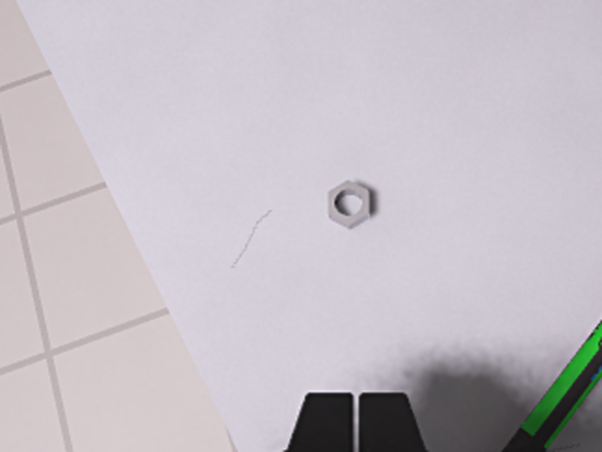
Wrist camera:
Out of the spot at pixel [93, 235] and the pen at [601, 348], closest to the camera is the pen at [601, 348].
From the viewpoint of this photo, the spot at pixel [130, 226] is 20.3 cm away.
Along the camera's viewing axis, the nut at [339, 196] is 19.5 cm out.
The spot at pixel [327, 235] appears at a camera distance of 19.6 cm.
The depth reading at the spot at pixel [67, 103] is 21.3 cm.
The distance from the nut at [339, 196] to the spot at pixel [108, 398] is 7.1 cm.
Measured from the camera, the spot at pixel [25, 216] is 21.0 cm away.
